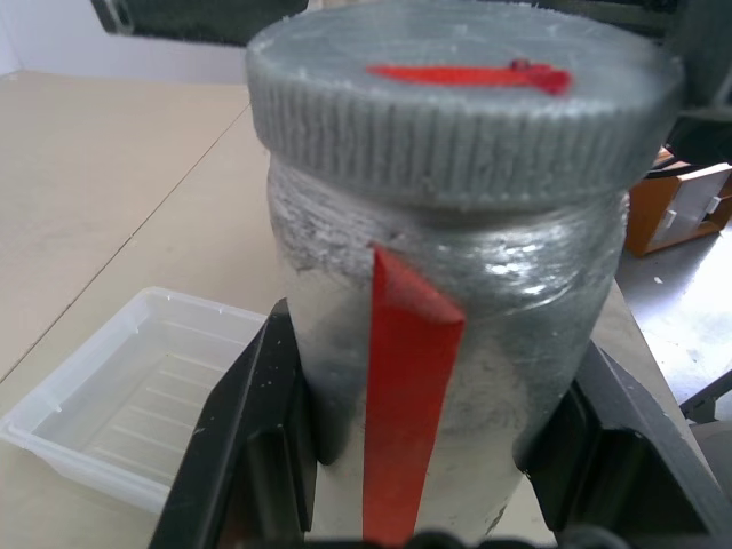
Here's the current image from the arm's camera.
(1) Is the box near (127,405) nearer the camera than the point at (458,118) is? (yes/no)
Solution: no
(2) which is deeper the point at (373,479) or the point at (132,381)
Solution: the point at (132,381)
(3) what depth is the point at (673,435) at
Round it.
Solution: 6 centimeters
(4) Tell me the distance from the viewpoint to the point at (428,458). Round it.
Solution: 6 centimeters
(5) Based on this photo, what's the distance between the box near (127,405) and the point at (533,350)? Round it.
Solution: 26 centimeters
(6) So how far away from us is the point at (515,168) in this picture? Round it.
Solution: 5 centimeters
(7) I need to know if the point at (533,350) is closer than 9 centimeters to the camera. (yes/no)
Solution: yes
